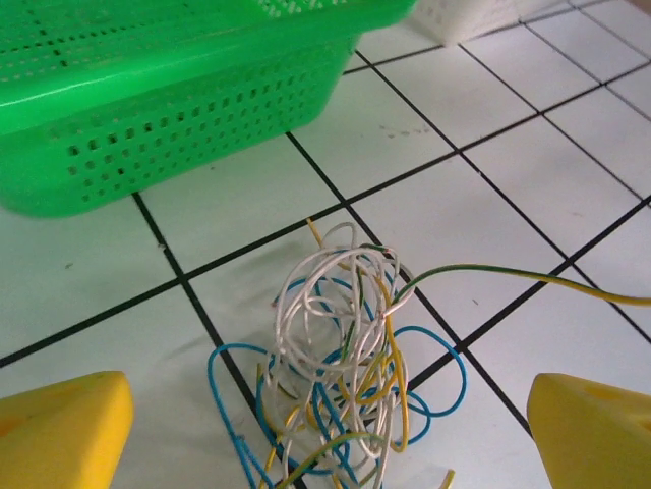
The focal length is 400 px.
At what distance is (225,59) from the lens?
0.14 meters

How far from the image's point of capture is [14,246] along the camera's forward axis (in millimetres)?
186

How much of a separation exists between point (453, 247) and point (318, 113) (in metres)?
0.12

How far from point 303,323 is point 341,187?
0.09 m

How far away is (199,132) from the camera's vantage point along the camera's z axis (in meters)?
0.19

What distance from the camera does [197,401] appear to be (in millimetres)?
166

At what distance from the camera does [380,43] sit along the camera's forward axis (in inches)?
13.04

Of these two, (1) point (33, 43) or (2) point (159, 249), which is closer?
(2) point (159, 249)

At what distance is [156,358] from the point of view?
0.17 metres

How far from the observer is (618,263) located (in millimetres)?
250

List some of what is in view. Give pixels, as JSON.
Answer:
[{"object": "cables", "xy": [341, 368]}]

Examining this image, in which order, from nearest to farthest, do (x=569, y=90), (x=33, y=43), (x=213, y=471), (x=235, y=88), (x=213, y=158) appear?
(x=213, y=471) < (x=235, y=88) < (x=213, y=158) < (x=33, y=43) < (x=569, y=90)

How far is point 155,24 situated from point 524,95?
29.2 cm

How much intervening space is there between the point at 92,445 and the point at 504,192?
260mm

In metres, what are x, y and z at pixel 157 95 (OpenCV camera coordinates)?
(-0.063, -0.057, 0.152)

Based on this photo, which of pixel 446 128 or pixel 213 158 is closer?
pixel 213 158

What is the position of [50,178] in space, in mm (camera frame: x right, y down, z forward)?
(-111, -27, 161)

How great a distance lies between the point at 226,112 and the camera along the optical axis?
19.0 cm
